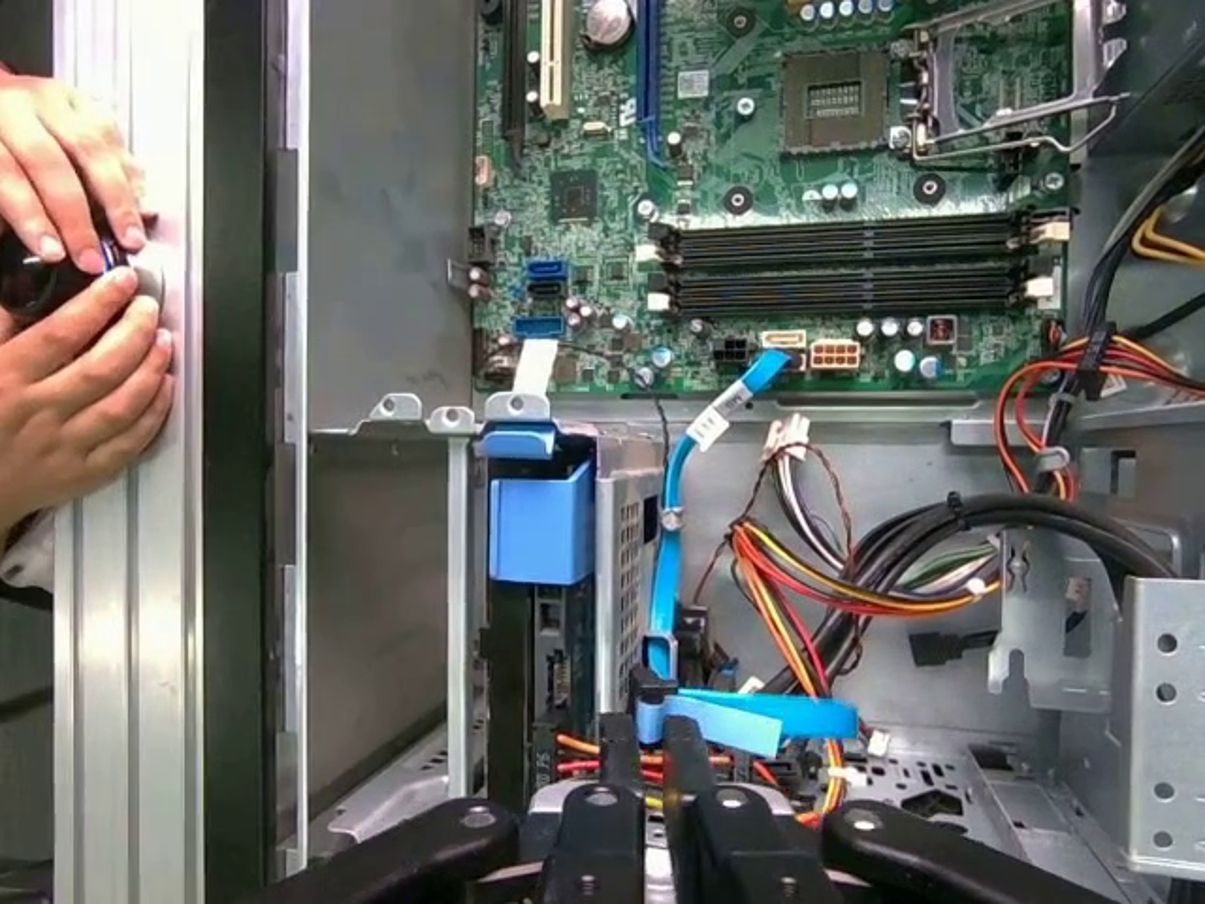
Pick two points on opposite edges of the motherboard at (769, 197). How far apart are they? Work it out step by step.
True size ≈ 24.3 cm
Opposite edges: (475, 197), (1066, 197)
Apparent size = 1066 − 475 = 591 px
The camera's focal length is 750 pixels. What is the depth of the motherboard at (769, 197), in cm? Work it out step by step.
Distance = focal length × true size ÷ apparent size = 750 × 24.3 ÷ 591 = 30.8 cm
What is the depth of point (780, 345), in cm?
30.2
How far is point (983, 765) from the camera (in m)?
0.292
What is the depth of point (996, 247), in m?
0.282
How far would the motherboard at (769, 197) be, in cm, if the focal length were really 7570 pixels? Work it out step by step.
Distance = focal length × true size ÷ apparent size = 7570 × 24.3 ÷ 591 = 311.3 cm
